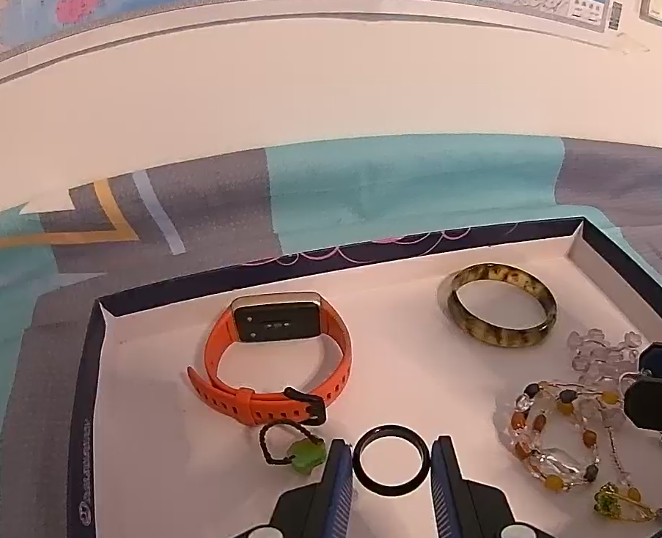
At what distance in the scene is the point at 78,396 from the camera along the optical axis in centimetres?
16.0

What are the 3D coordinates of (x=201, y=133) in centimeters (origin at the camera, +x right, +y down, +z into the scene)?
(-9.2, -9.8, 30.2)

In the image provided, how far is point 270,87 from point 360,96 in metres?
0.065

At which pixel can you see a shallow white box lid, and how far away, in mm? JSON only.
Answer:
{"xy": [149, 511], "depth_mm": 147}

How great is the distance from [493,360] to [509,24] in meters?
0.268

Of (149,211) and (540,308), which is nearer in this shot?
(540,308)

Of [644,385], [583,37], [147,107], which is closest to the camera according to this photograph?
[644,385]

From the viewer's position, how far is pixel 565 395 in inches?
6.97

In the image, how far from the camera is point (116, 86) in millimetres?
266

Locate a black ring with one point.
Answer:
(390,462)

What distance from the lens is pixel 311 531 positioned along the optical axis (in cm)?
7.8

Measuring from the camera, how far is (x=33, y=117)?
0.256 meters

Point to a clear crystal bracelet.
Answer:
(600,352)

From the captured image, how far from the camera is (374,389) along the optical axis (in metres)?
0.195

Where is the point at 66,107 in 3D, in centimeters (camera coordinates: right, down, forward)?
(-18.5, -11.8, 26.1)

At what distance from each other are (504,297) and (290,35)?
0.221m

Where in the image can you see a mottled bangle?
(501,305)

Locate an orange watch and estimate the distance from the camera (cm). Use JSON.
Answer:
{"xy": [267, 349], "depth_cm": 21.6}

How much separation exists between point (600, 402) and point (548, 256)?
126mm

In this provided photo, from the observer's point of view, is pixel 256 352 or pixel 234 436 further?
pixel 256 352

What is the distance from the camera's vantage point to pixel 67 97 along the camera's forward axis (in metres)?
0.258

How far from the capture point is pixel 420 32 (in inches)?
11.63
